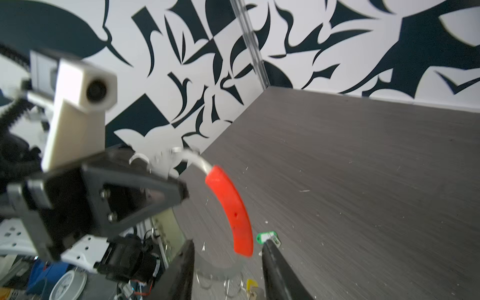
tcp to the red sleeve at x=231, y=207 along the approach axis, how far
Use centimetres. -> Looks like 4.2 cm.
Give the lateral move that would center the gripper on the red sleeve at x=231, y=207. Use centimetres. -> I'd say 0.4 cm right.
